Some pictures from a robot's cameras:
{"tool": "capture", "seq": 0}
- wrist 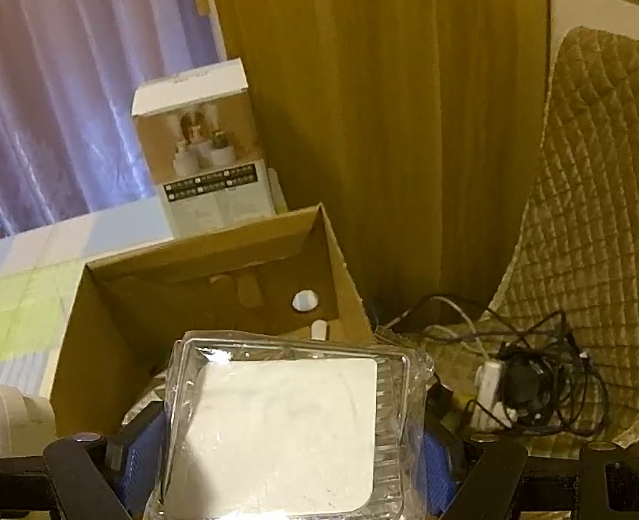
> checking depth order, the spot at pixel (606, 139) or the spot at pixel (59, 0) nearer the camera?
the spot at pixel (606, 139)
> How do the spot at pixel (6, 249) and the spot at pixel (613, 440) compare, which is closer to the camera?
the spot at pixel (613, 440)
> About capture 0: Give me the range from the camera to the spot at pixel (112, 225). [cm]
73.1 centimetres
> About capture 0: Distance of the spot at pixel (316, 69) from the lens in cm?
72.1 centimetres
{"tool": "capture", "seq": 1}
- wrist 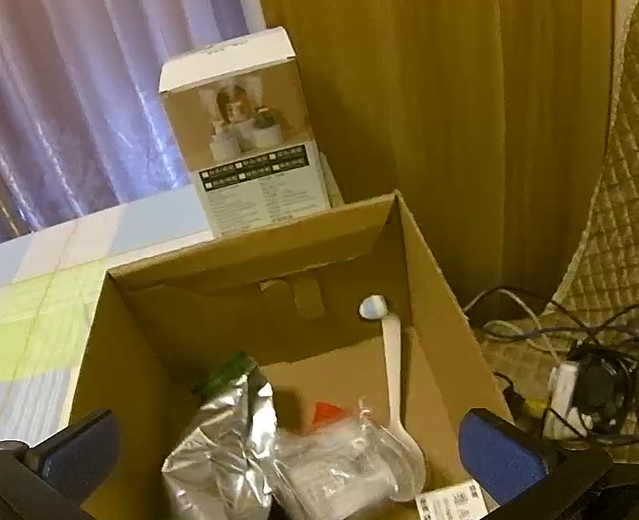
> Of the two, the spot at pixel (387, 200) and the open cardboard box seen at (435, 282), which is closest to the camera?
the open cardboard box seen at (435, 282)
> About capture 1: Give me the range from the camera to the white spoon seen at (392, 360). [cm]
40.6 centimetres
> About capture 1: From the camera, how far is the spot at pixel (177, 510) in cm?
28.4 centimetres
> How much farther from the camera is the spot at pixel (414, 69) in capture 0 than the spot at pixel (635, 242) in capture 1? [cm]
10.0 centimetres
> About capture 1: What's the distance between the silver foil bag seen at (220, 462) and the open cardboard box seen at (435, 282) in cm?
17.3 centimetres
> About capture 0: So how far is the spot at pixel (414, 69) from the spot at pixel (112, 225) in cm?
49.5 centimetres
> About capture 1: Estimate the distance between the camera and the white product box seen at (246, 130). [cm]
50.5 centimetres
